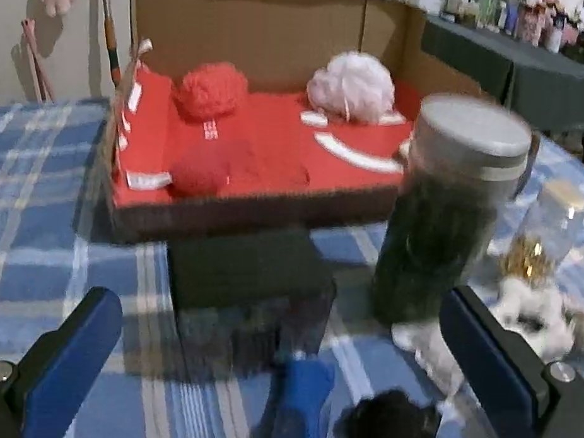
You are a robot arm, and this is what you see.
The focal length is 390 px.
Does the red plush toy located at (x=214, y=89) measure over 10 centimeters across? -> Nope
where is the red plush toy located at (x=214, y=89) relative to the cardboard box located at (x=277, y=36) in camera left/right, up/down, forward/back terms? In centimetres, please. Use signs: + is right and up and forward. -> -6.6, -8.2, -5.8
